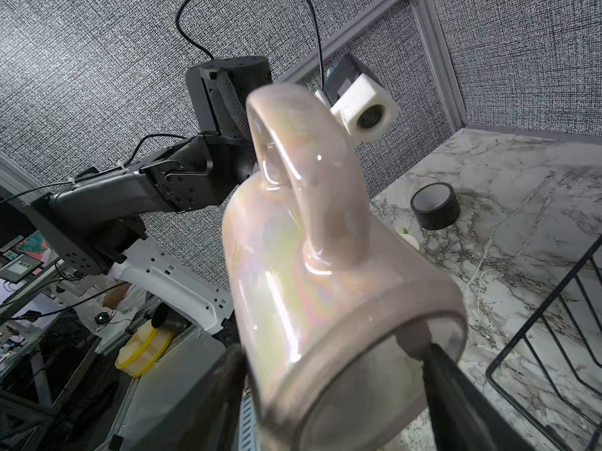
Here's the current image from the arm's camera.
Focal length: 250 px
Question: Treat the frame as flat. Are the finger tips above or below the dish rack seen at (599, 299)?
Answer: below

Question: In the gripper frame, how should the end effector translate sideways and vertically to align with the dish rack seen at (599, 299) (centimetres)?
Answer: right by 33.7 centimetres / down by 14.1 centimetres

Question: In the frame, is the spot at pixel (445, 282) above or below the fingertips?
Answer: above

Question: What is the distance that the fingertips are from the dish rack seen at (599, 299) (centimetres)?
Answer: 40.4 centimetres

